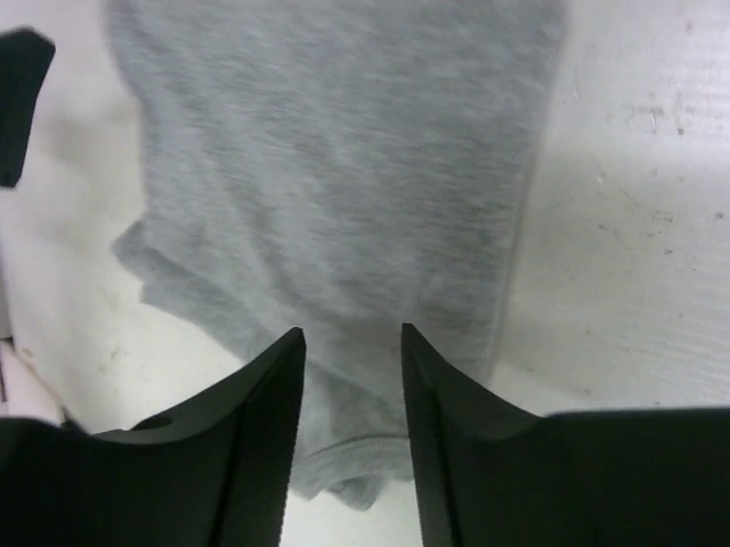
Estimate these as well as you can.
Can you tell how far pixel (484, 133) is from the camera, in mm? Tell me briefly.
139 mm or so.
Can you tell how far pixel (201, 238) is from the camera, in mm? Tell me briefly.
229 mm or so.
Can you tell how far pixel (156, 332) is from the camera, in mm? Tell me briefly.
320 mm or so.
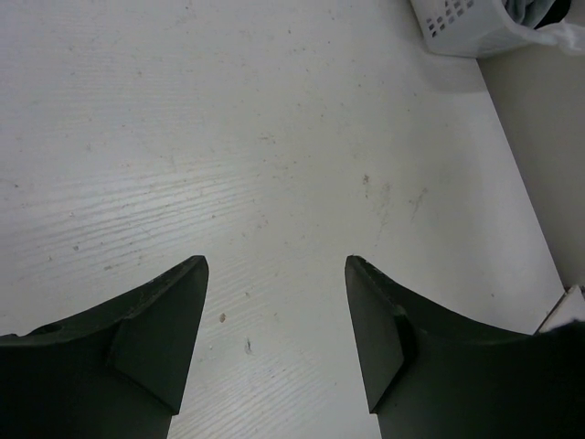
Can you tell how far pixel (364, 286) is from the camera, in mm? Tell me briefly.
113 mm or so.
Can you tell how far pixel (566, 158) is from the camera, in mm? Tell me briefly.
570 mm or so.
Can you tell how far pixel (258, 414) is from the camera, in mm? Tell me briefly.
239 mm or so.
